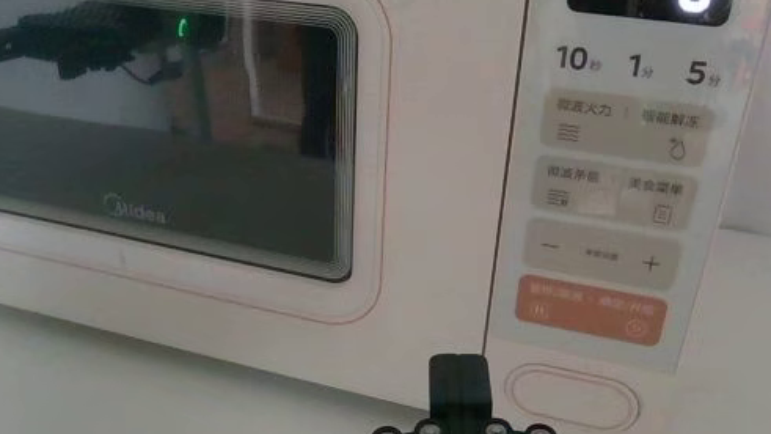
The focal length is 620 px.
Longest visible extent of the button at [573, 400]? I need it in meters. About 0.059 m
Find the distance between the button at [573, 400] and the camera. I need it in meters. About 0.272 m
